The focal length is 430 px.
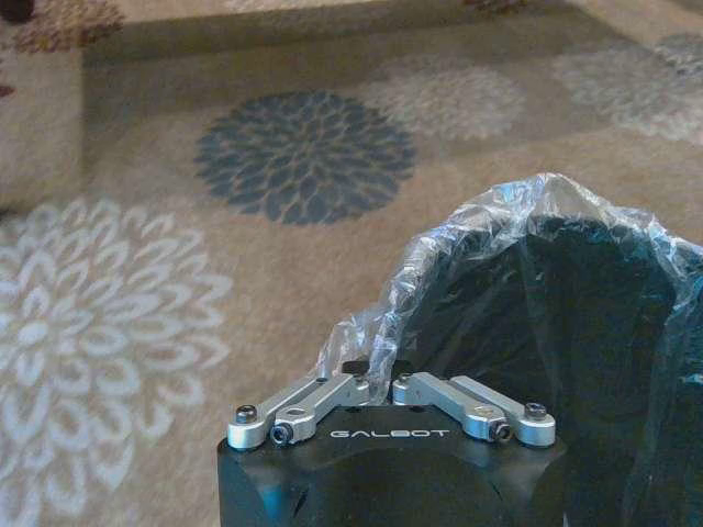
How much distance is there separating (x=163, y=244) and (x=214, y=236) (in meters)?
0.070

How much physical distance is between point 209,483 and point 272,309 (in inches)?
8.08

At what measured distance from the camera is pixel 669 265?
0.707 feet

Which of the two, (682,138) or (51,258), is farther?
(682,138)

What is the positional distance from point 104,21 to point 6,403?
94.1 centimetres

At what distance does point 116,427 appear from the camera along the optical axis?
0.441 metres

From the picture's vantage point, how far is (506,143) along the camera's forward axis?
79.1cm

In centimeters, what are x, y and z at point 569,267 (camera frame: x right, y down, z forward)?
(11.5, -0.1, 23.0)

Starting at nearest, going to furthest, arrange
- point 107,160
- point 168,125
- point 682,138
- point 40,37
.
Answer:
point 107,160 → point 168,125 → point 682,138 → point 40,37

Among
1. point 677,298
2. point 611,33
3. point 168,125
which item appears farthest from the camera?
point 611,33

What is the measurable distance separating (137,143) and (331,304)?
46.4 centimetres

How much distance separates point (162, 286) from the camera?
0.554m

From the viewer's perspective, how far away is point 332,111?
32.44 inches

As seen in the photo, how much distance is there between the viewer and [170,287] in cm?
55.3

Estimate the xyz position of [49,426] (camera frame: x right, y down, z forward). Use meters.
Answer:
(-0.310, 0.160, 0.438)

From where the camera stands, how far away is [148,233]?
60.7 centimetres

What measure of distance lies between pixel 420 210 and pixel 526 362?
45.4 cm

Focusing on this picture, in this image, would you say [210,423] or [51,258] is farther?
[51,258]

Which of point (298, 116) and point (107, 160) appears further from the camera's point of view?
point (298, 116)

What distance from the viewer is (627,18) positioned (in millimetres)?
1199

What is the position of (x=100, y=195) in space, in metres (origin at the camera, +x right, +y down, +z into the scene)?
(-0.382, -0.111, 0.648)

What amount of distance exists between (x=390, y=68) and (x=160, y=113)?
1.588 feet

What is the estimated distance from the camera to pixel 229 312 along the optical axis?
0.535 metres
